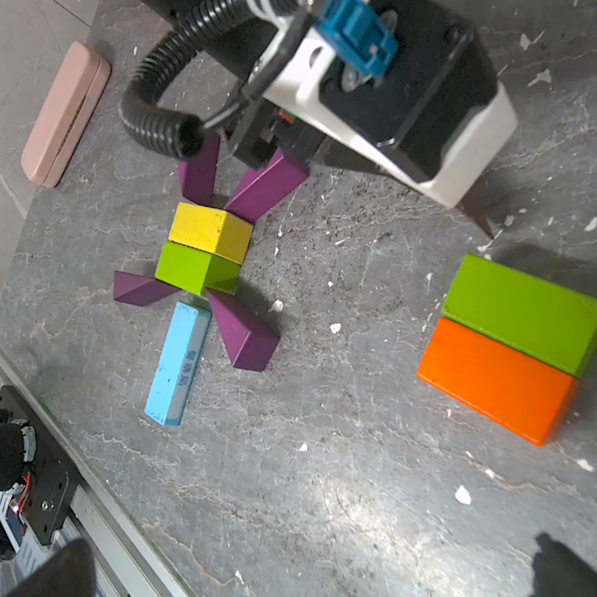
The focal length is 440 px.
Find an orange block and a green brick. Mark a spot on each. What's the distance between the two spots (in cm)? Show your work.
Orange block: pixel (500, 382), depth ≈ 18.7 cm
Green brick: pixel (549, 321), depth ≈ 18.1 cm
Difference in the image plane ≈ 3.0 cm
Depth difference = 18.7 - 18.1 = 0.6 cm
Straight-line distance = sqrt(difference in the image plane^2 + depth difference^2) = sqrt(3.0^2 + 0.6^2) = 3.1 cm
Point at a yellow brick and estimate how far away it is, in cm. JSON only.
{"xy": [210, 231], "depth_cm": 31.7}
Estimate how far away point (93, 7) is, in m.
0.66
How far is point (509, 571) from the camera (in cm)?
19.9
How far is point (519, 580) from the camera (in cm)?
19.6
